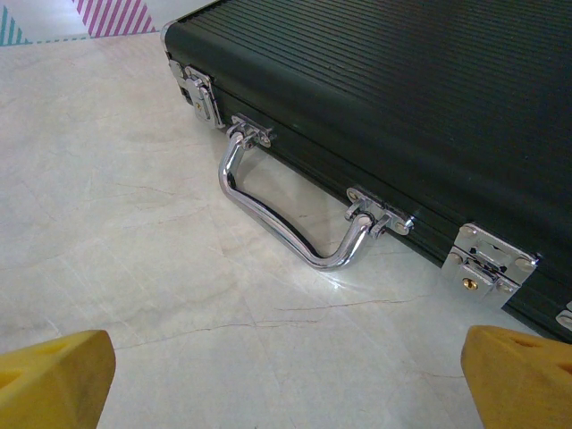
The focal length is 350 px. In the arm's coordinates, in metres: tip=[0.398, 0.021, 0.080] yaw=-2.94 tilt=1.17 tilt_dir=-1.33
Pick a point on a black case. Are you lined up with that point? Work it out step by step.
Black case: at (403, 97)
Where the gripper would land if lowered vertically: (303, 407)
Gap right in the picture ~ 0.054 m
Gap up in the picture ~ 0.107 m
Picture right, in the arm's axes = (cos(yaw), sin(yaw)) = (cos(-2.94), sin(-2.94)) = (-0.980, -0.200)
Picture up, in the arm's axes = (-sin(yaw), cos(yaw)) = (0.200, -0.980)
Move = gap right * picture right + gap up * picture up = 0.054 * (-0.980, -0.200) + 0.107 * (0.200, -0.980) = (-0.032, -0.116) m
Target = tip + move = (0.398, 0.021) + (-0.032, -0.116) = (0.366, -0.095) m
Length of the move = sqrt((-0.032)**2 + (-0.116)**2) = 0.120 m
Lined up (within 0.02 m)? 0.120 >= 0.02, so no
